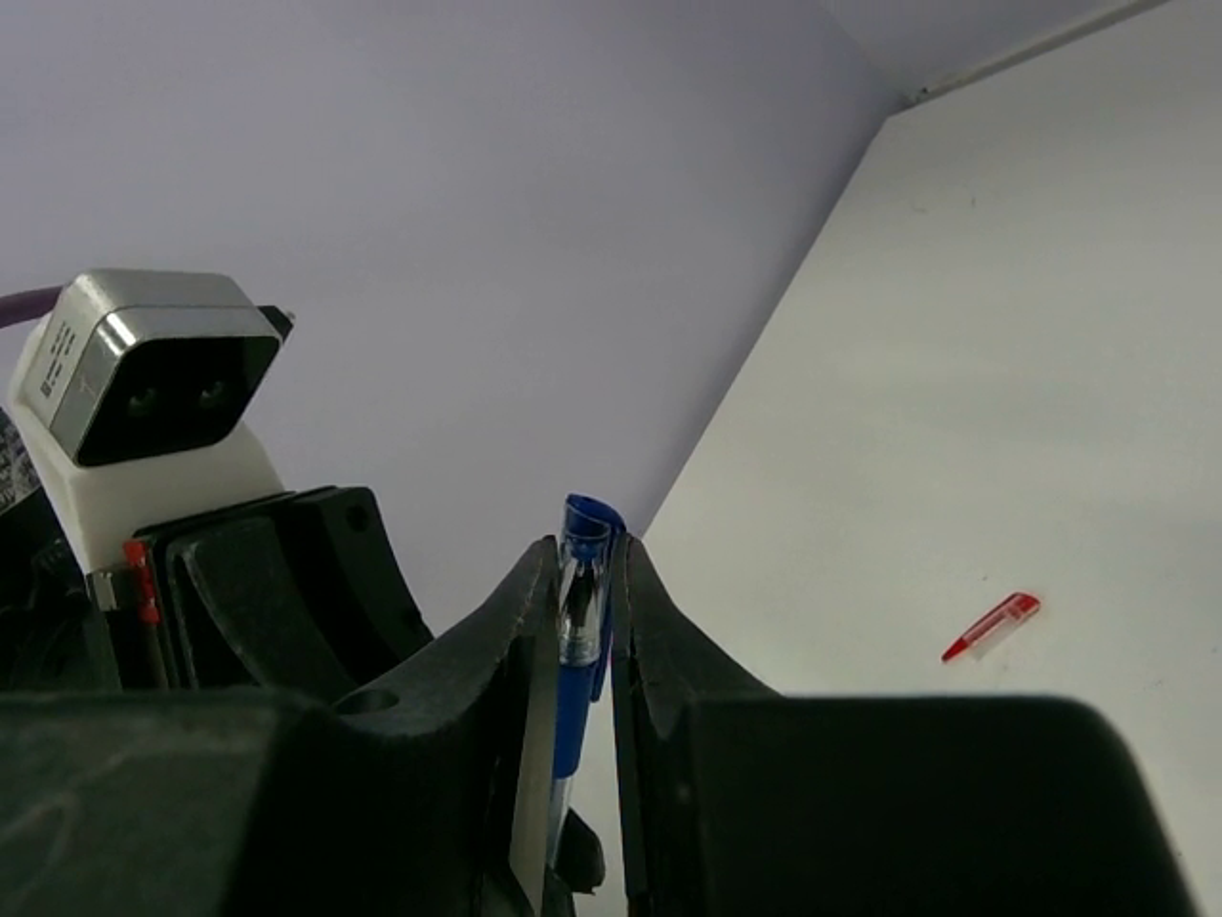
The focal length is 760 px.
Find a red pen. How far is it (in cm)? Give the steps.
Position in the image: (1020, 606)
Edge pixels: (946, 661), (1033, 596)
Apparent size = sqrt((1033 - 946)^2 + (661 - 596)^2) = 109 px
Actual size: about 4.9 cm
Distance = focal length * actual size / apparent size = 760 * 4.9 / 109 = 34.2 cm
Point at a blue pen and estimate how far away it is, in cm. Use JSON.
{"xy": [592, 524], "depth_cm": 14.1}
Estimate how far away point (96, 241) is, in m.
0.51
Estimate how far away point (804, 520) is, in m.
0.49
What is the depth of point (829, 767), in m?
0.03
